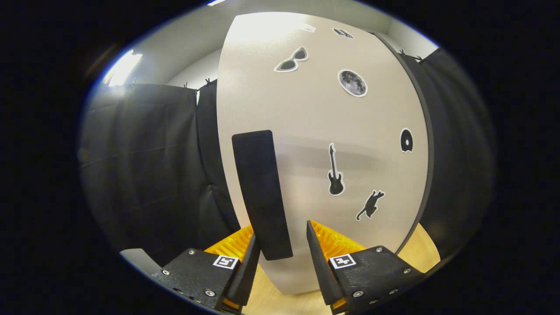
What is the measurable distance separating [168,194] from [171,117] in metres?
0.705

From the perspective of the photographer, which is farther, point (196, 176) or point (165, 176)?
point (196, 176)

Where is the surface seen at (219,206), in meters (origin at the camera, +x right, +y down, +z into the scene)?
(-0.547, 0.424, 1.082)

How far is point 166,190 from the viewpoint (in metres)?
0.788

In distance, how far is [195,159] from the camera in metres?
1.011

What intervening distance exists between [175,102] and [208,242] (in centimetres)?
139.9

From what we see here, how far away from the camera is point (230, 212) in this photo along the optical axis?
1.118 m

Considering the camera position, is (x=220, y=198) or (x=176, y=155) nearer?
(x=176, y=155)

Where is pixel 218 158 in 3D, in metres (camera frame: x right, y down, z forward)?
(-0.518, -0.046, 1.058)

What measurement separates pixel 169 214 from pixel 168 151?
561 millimetres

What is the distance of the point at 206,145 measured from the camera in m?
1.042

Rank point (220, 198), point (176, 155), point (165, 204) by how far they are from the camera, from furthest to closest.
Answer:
1. point (220, 198)
2. point (176, 155)
3. point (165, 204)

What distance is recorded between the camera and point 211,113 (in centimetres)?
100.9

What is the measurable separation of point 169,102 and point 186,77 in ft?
1.519

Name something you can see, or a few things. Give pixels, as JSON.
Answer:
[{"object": "moon", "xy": [352, 82]}, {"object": "disc", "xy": [406, 141]}, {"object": "light wooden floor", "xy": [280, 297]}, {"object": "cat", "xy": [370, 204]}, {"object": "guitar", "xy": [335, 171]}, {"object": "long black handle", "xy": [261, 192]}]

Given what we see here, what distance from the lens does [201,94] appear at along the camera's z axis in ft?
3.316

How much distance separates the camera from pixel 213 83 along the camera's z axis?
0.997m

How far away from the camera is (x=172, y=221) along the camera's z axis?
763mm
